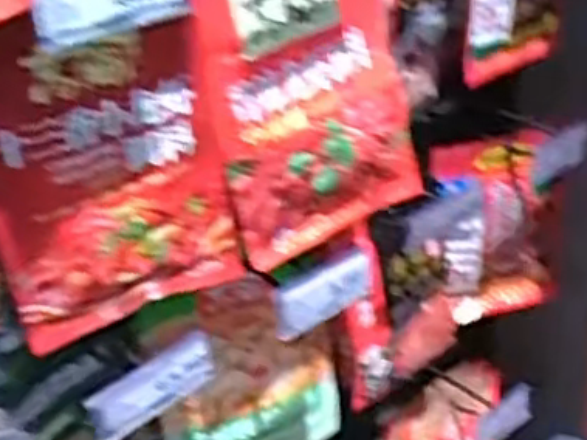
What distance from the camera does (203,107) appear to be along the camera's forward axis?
0.716m

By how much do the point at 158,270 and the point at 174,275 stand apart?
1.7 cm

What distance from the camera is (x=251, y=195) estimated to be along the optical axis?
2.506 feet

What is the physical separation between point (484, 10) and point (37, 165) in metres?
0.465

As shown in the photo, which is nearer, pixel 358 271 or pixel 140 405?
pixel 140 405

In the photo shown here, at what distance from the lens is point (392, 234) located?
0.959 metres

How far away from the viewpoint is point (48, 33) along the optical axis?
55.5 cm

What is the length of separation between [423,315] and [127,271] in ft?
1.300

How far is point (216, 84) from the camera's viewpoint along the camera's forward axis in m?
0.713

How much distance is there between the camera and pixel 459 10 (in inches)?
36.47

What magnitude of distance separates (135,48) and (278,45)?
118mm

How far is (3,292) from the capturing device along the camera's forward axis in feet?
2.235

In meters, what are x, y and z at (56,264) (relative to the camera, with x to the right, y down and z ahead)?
(-0.168, 0.031, 0.709)

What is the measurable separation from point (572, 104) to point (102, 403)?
0.651 meters

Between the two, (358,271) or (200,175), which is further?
(358,271)

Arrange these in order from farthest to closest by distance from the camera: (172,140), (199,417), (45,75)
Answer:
(199,417), (172,140), (45,75)

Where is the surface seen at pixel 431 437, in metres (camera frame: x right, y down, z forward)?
(0.169, 0.267, 1.193)

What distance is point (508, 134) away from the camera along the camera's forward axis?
102.9cm

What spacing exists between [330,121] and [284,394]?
360mm

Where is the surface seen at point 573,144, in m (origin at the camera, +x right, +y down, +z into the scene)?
(0.281, -0.075, 0.965)

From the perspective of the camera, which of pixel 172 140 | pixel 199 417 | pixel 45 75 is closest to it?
pixel 45 75

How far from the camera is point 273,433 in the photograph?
1029 mm

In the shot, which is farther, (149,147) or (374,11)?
(374,11)
